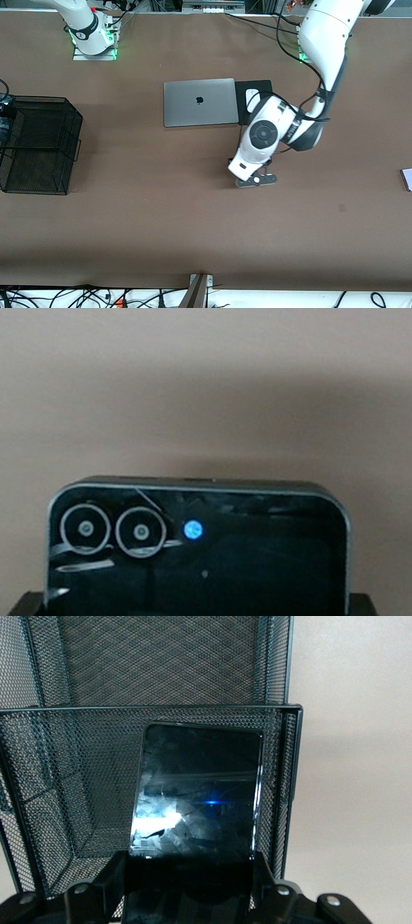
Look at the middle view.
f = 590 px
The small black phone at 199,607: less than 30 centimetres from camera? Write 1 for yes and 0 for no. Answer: 1
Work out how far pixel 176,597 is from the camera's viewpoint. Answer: Looks like 14.3 centimetres.
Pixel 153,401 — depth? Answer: Roughly 22.9 centimetres from the viewpoint.
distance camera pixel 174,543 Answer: Somewhere near 14.2 centimetres.
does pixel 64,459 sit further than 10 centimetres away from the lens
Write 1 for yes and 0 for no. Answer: 1
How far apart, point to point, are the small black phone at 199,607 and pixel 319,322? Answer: Close to 12.2 centimetres.
